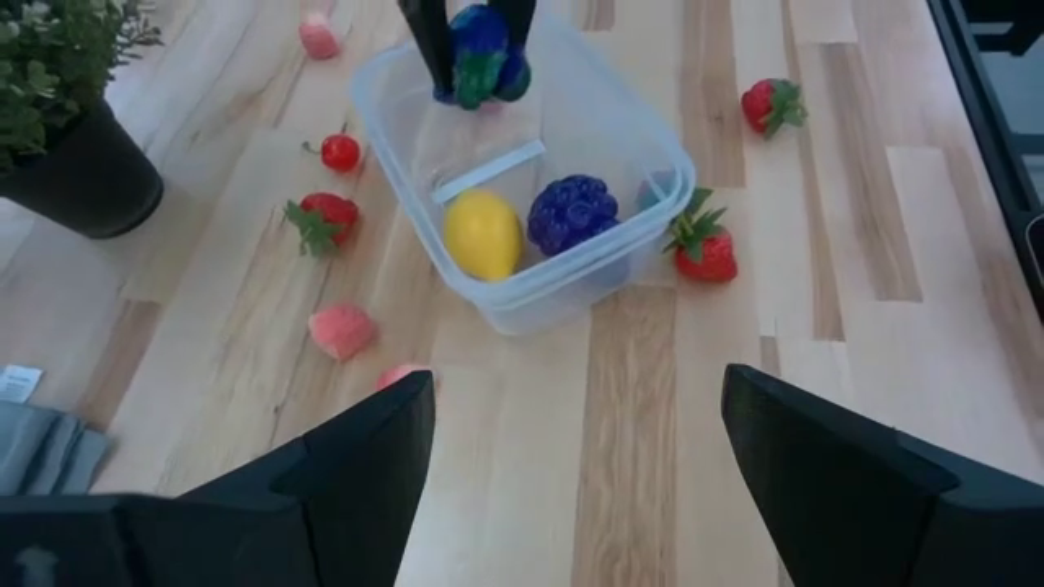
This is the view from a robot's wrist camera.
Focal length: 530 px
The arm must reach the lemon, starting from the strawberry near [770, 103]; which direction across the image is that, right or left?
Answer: Left
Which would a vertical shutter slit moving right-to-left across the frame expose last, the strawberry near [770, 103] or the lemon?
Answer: The lemon
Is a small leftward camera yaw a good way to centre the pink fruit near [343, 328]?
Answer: Yes
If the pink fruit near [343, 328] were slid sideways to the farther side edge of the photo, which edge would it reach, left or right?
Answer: Right
